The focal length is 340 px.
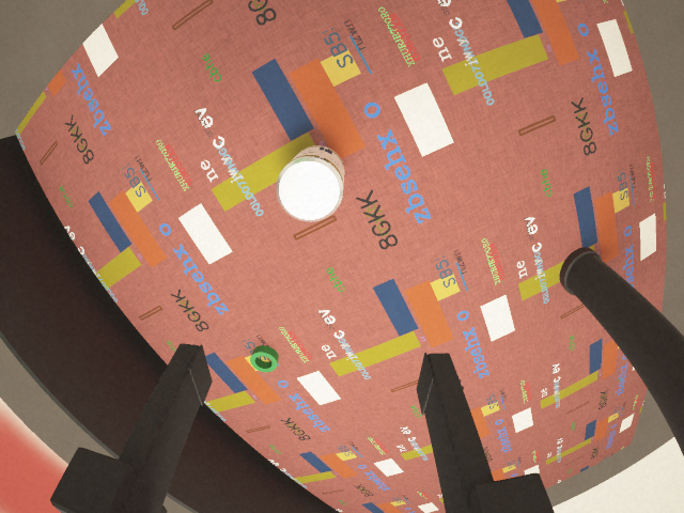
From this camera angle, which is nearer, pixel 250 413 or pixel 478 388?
pixel 478 388

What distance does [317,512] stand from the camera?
875 millimetres

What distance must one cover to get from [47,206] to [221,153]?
1.394ft

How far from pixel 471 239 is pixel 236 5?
485 mm

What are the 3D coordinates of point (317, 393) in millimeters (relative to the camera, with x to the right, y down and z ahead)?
(-49, 277, 649)

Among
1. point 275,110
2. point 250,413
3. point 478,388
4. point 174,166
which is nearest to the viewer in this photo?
point 275,110

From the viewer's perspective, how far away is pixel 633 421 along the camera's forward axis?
2.487 ft

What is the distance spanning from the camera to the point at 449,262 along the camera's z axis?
0.516 m

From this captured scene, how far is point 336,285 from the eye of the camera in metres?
0.538

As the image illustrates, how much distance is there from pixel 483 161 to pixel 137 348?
73.1cm

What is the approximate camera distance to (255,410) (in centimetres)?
68.2

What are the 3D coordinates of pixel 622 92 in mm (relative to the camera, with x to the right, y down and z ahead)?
(459, -269, 378)

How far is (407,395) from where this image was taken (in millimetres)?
648

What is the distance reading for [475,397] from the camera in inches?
25.69

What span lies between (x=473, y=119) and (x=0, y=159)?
0.838 meters

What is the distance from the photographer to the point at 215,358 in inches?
24.29

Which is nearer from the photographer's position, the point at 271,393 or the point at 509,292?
the point at 509,292
